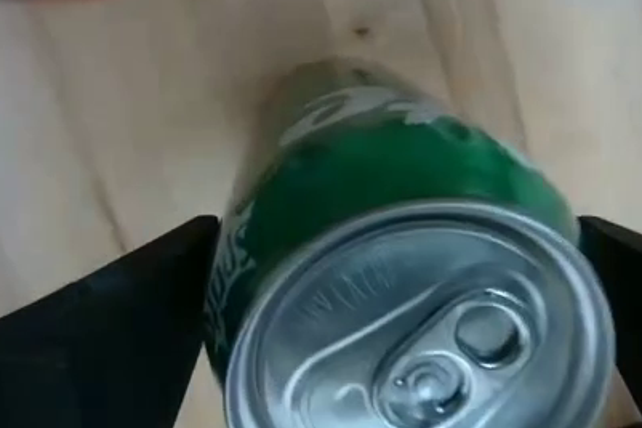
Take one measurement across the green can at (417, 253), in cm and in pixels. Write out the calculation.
True size ≈ 5.2 cm
Edges: (215, 253), (581, 253)
Size in pixels = 581 - 215 = 366 px
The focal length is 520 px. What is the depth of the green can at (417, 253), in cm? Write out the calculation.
Depth = focal length * true size / size in pixels = 520 * 5.2 / 366 = 7.4 cm
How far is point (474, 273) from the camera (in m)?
0.068
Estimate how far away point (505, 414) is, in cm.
7.4
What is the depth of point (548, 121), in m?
0.192
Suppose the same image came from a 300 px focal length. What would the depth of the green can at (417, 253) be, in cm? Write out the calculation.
Depth = focal length * true size / size in pixels = 300 * 5.2 / 366 = 4.3 cm
